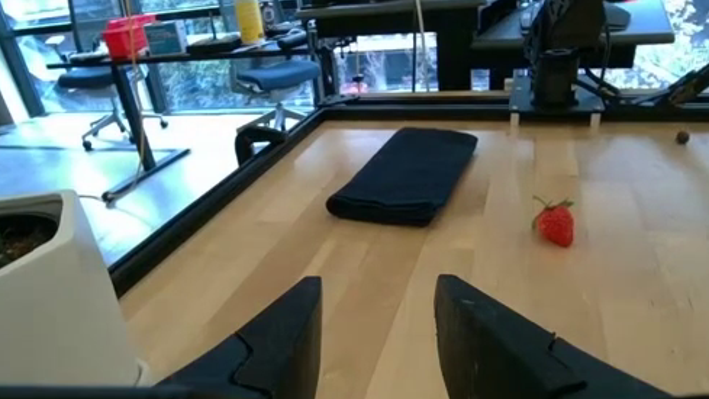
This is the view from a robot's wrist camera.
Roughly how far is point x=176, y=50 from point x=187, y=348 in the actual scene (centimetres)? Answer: Around 198.4 centimetres
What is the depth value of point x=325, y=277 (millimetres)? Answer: Around 395 millimetres
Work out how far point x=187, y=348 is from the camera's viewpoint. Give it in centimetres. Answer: Around 33.0 centimetres
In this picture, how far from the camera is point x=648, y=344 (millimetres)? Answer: Around 301 millimetres
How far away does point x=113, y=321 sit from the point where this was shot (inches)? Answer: Around 10.0 inches
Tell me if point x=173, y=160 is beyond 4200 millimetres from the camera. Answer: No
